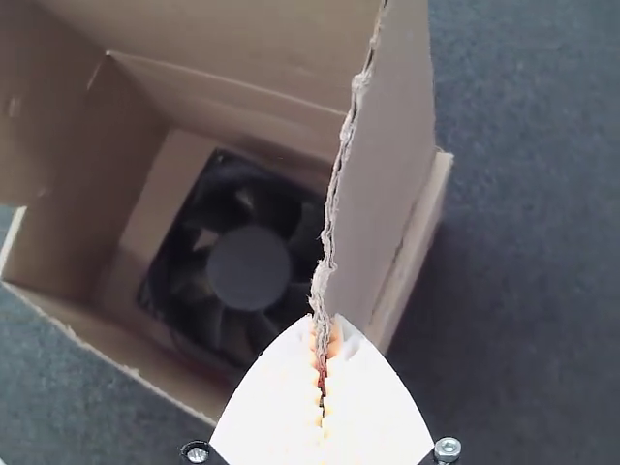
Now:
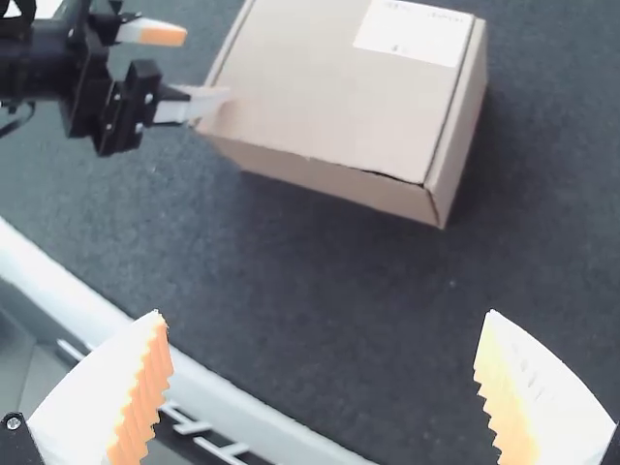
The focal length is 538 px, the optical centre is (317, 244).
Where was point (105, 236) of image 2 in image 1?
out of view
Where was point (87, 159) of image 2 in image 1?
out of view
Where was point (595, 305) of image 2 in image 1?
out of view
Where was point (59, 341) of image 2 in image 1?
out of view
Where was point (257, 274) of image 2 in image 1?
[101, 444]
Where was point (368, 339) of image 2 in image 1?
out of view
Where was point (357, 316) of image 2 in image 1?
out of view
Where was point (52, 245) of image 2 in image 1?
out of view
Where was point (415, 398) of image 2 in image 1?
out of view
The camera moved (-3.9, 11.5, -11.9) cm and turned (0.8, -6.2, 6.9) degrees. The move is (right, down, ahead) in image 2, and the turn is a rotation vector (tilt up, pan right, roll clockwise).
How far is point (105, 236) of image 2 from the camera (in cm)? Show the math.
Same point in image 1: out of view, so can't triangulate
Depth by eye: about 45.8 cm
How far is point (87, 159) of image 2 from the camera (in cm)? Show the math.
Same point in image 1: out of view, so can't triangulate
Depth by eye: about 48.8 cm
